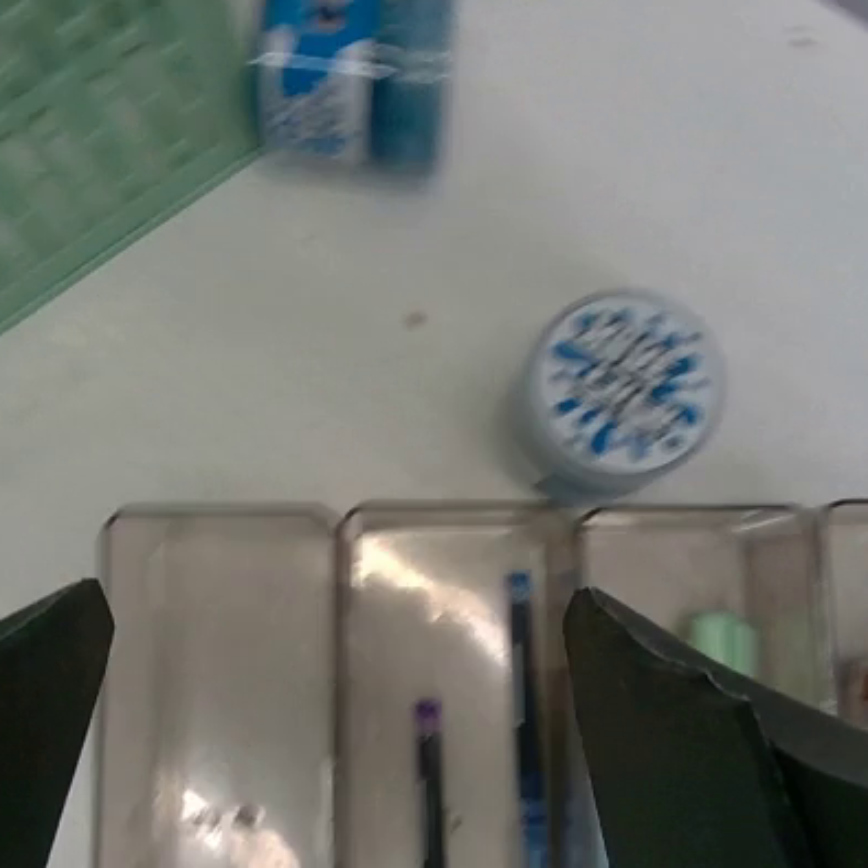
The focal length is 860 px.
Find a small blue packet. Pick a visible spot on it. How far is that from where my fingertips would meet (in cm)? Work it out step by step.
Where the fingertips would meet: pixel (335, 607), depth ≈ 14.9 cm
Small blue packet: pixel (354, 58), depth ≈ 30.0 cm
Ahead = object depth − fingertip depth = 30.0 − 14.9 = 15.1 cm
Right of the fingertips ≈ 0.0 cm
Down from the fingertips ≈ -17.6 cm
Straight-line distance = √(ahead² + right² + down²) = √(15.1² + 0.0² + (-17.6)²) = 23.2 cm
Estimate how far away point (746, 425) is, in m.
0.346
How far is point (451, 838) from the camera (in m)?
0.327
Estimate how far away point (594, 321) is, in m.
0.280
